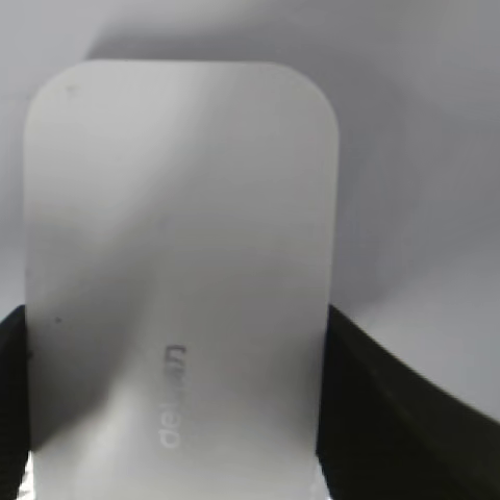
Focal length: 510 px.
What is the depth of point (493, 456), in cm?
6.2
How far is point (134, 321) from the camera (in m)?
0.100
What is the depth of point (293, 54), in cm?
12.4
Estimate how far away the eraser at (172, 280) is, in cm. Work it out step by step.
Physical size ≈ 5.9 cm
Edges: (26, 280), (330, 280)
Size in pixels = 330 - 26 = 304 px
Depth = focal length * physical size / size in pixels = 510 * 5.9 / 304 = 9.9 cm
